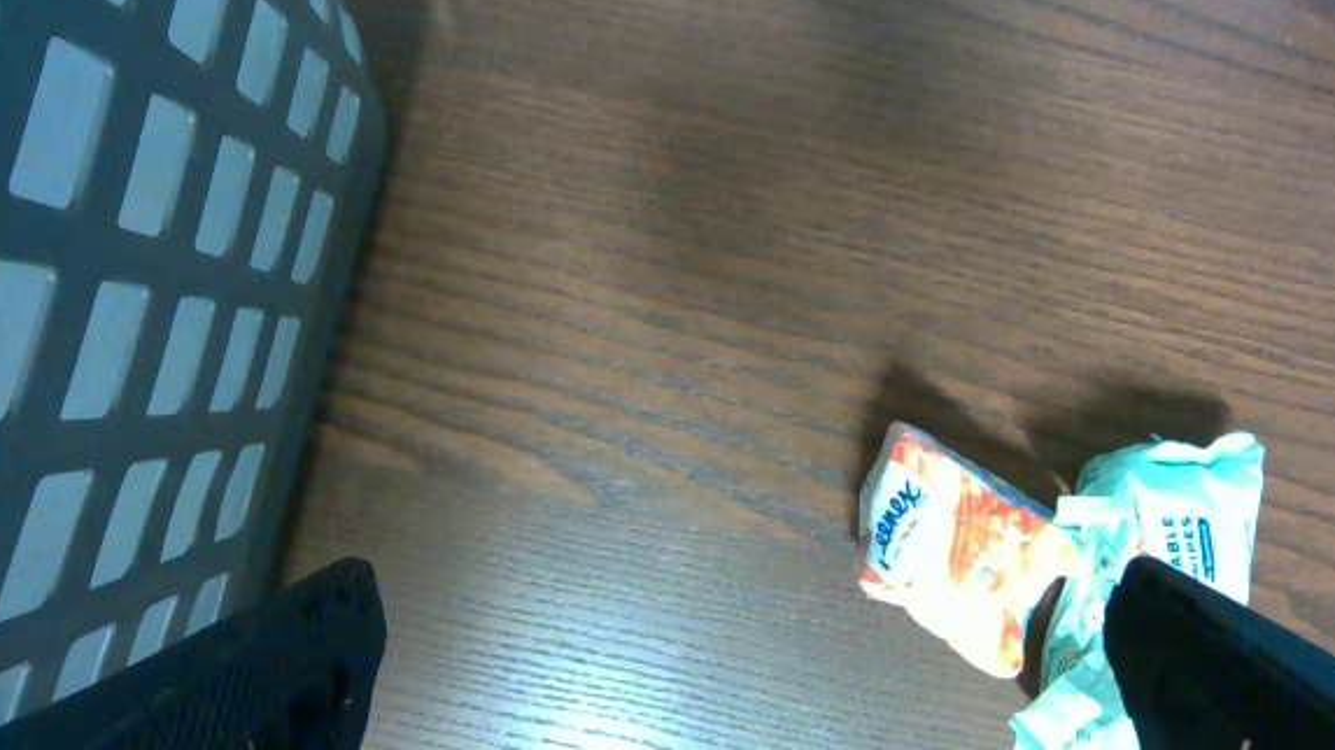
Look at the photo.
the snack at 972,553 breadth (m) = 0.057
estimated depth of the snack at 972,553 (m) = 0.216
